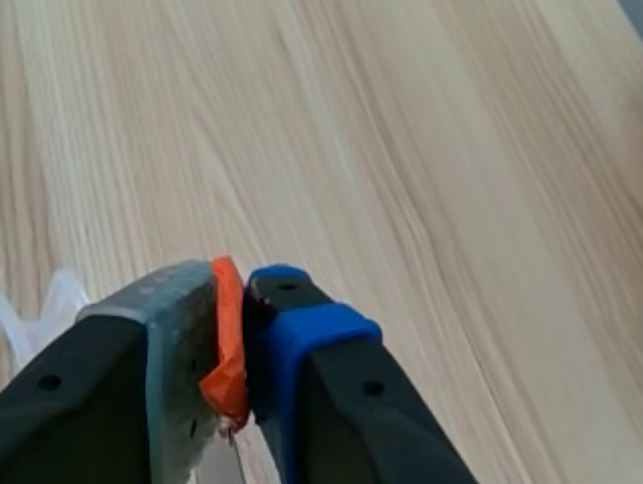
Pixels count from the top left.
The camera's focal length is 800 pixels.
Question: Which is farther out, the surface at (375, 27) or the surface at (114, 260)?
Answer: surface at (375, 27)

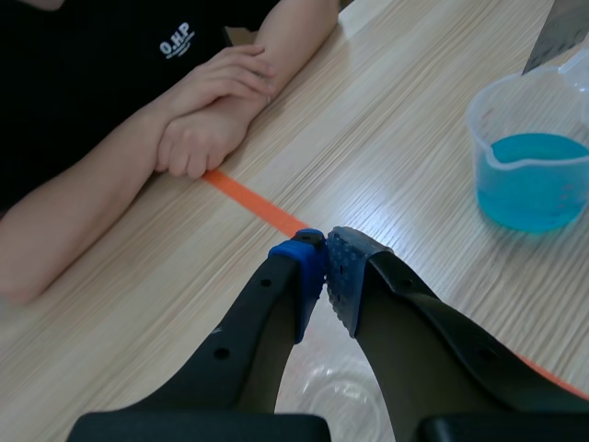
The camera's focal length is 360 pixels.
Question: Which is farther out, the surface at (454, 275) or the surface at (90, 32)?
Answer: surface at (90, 32)

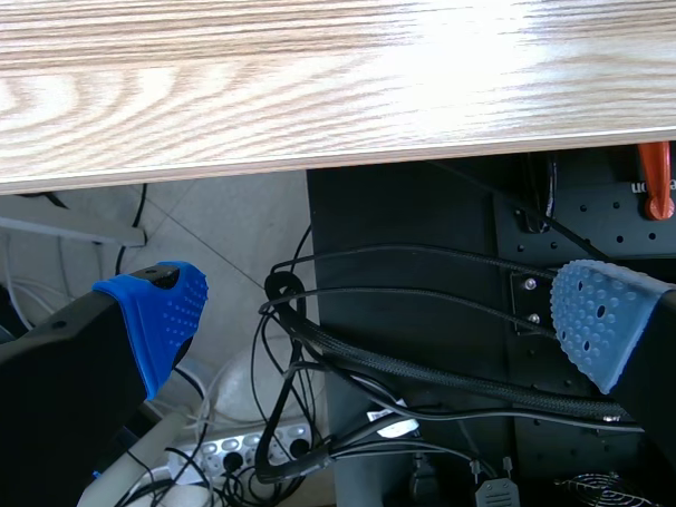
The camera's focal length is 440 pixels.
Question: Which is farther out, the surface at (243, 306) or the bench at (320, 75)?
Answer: surface at (243, 306)

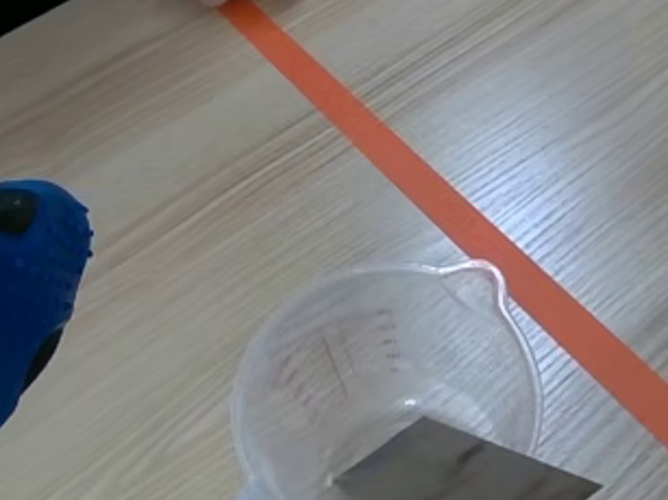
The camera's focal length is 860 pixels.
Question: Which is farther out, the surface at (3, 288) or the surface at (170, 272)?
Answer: surface at (170, 272)

